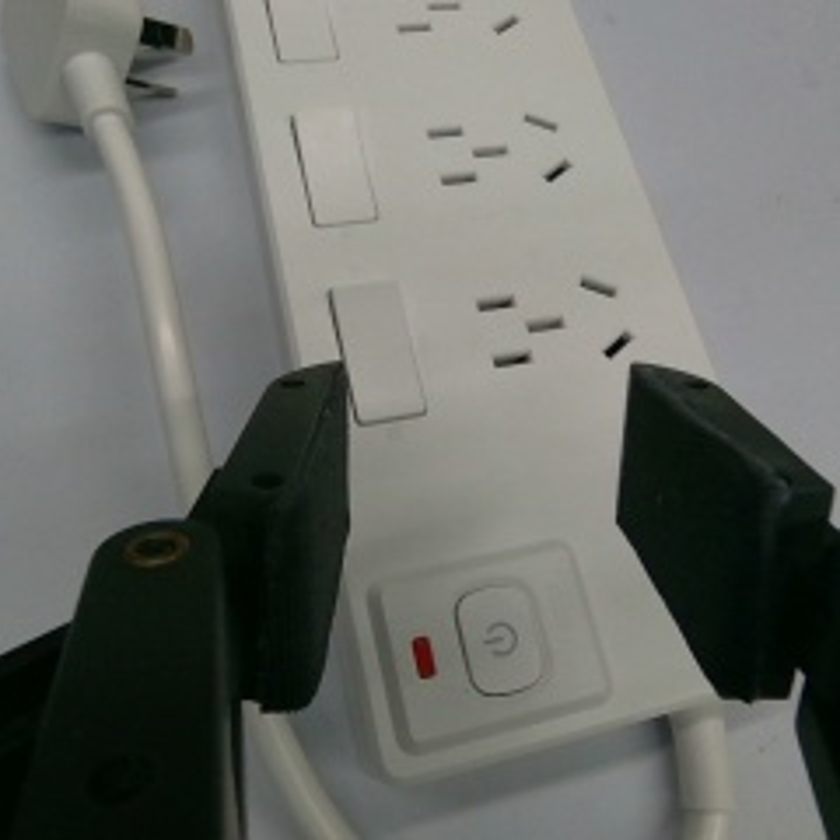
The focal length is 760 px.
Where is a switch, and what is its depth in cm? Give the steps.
Position in the image: (498, 610)
Edge pixels: (489, 590), (515, 692)
Apparent span = √((515 - 489)² + (692 - 590)²) = 105 px
True span ≈ 1.7 cm
Distance = focal length · true span / apparent span = 760 · 1.7 / 105 = 12.3 cm
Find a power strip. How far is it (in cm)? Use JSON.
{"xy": [474, 264], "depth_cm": 15.9}
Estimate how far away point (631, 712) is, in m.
0.132
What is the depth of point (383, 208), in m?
0.161
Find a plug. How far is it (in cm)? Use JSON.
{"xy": [40, 54], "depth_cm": 16.7}
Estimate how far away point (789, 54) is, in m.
0.229
